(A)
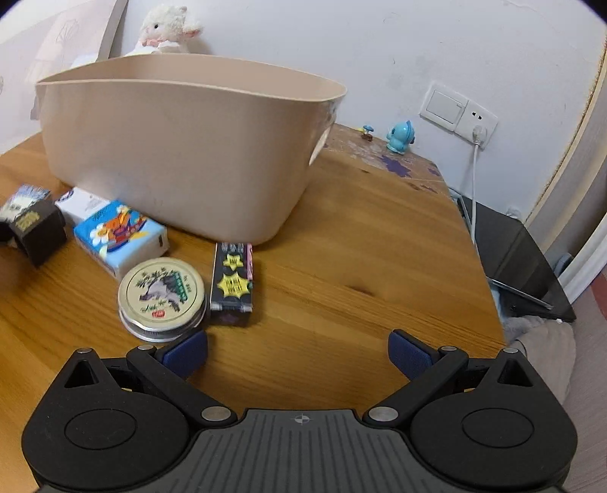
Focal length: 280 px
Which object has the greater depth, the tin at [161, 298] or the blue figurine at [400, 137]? Out of the tin at [161, 298] and the blue figurine at [400, 137], the one further from the camera is the blue figurine.
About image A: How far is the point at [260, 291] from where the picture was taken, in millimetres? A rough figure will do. The distance from the camera to the point at [260, 291] is 193 mm.
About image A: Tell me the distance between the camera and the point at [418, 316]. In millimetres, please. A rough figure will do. The scene depth at the point at [418, 316] is 214 mm.
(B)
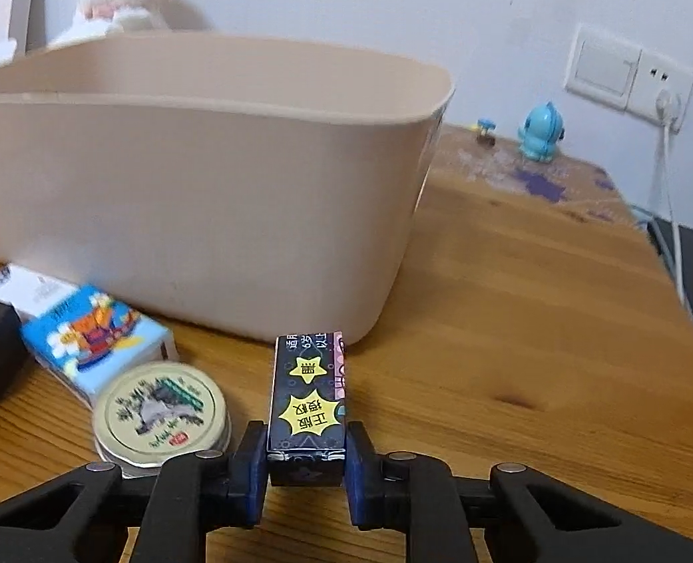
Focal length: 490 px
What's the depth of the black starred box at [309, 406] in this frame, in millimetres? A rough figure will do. Measured from the camera, the black starred box at [309, 406] is 145 mm away.
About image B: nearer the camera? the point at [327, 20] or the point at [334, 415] The point at [327, 20] and the point at [334, 415] differ in depth, and the closer of them is the point at [334, 415].
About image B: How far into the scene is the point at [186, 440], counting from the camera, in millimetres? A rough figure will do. Seen from the camera, the point at [186, 440] lies at a depth of 165 mm.
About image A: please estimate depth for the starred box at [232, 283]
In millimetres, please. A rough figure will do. The camera is separated from the starred box at [232, 283] by 163 mm.
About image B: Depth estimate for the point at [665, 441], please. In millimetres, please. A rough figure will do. Relative to the camera, the point at [665, 441] sits at a depth of 217 mm.
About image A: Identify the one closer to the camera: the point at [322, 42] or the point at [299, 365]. Of the point at [322, 42] and the point at [299, 365], the one in front from the camera's view is the point at [299, 365].
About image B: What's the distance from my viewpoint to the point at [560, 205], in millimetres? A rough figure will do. The depth of the point at [560, 205] is 448 mm.
